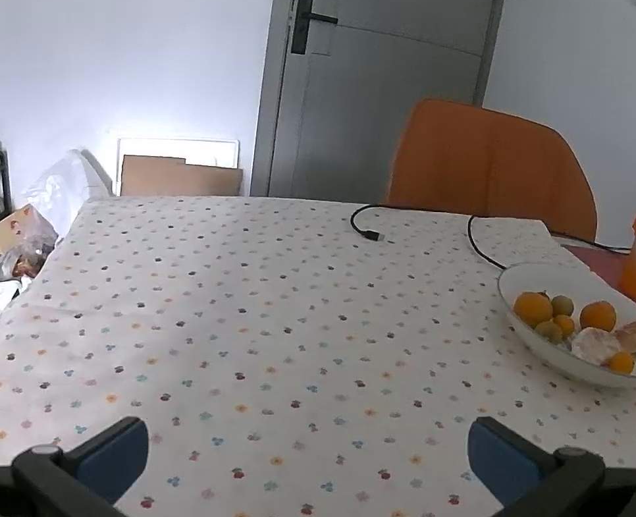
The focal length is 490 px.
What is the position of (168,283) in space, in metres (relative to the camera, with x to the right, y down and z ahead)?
(-0.141, 0.022, 0.447)

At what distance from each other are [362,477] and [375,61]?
5.733ft

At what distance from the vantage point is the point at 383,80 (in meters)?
1.81

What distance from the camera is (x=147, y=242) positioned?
520 millimetres

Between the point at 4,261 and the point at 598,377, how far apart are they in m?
1.79

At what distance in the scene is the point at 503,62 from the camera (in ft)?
5.71

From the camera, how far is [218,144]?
180.4 centimetres

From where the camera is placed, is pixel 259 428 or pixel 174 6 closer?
pixel 259 428

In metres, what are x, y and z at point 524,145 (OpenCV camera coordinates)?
(0.433, -0.246, 0.953)

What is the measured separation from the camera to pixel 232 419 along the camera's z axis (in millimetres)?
306

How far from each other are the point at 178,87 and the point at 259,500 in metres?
1.71

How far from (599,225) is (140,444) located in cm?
143.9

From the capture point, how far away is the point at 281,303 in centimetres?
44.1

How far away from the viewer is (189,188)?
70.17 inches

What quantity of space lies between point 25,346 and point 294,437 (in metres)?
0.22

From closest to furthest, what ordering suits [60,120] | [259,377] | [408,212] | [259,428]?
[259,428], [259,377], [408,212], [60,120]

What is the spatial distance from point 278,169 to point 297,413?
1646 mm

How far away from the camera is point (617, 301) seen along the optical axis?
1.624 ft

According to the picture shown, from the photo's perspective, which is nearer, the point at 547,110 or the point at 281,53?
the point at 547,110

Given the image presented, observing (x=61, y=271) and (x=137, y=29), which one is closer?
(x=61, y=271)

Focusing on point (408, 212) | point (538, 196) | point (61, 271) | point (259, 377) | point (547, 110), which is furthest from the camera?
point (547, 110)

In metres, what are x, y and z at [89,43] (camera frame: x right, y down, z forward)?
(-0.833, -0.814, 1.546)

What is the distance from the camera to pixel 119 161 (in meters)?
1.74
